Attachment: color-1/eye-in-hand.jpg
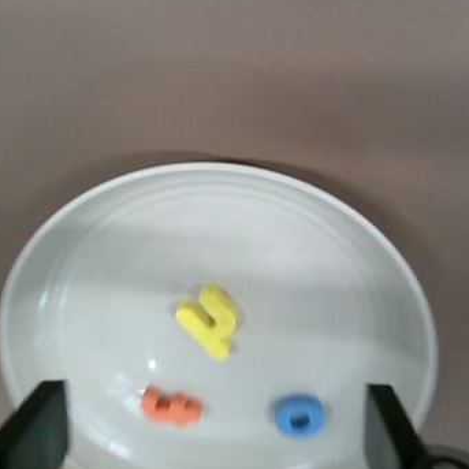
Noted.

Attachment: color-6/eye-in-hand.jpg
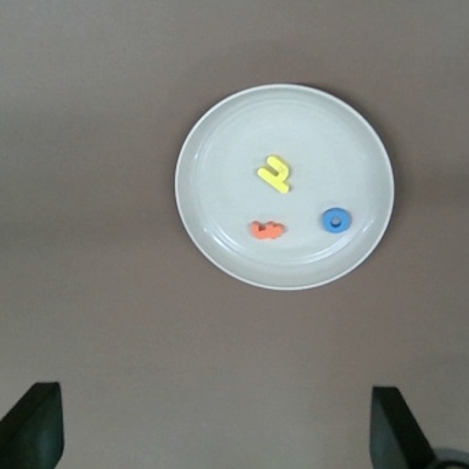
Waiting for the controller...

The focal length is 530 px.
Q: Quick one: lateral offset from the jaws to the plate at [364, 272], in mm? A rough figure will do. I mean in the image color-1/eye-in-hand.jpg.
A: That's 60 mm to the right.
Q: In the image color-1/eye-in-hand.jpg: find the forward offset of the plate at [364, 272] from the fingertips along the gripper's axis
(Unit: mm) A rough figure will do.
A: Around 75 mm to go.
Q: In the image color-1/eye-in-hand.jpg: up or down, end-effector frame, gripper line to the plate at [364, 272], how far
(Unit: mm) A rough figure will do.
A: Go 21 mm up.
